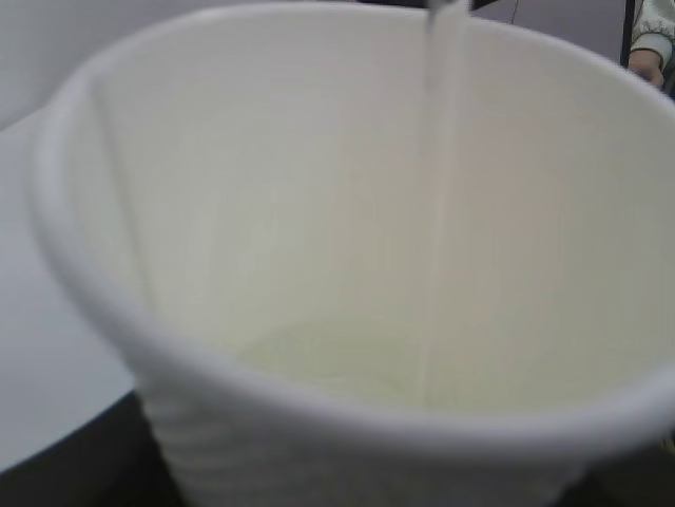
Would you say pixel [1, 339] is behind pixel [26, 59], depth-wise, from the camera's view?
nope
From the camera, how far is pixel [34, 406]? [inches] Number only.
11.4
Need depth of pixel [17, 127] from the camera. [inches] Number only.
22.5
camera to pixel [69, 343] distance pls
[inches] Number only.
13.0
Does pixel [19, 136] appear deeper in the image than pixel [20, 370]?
yep
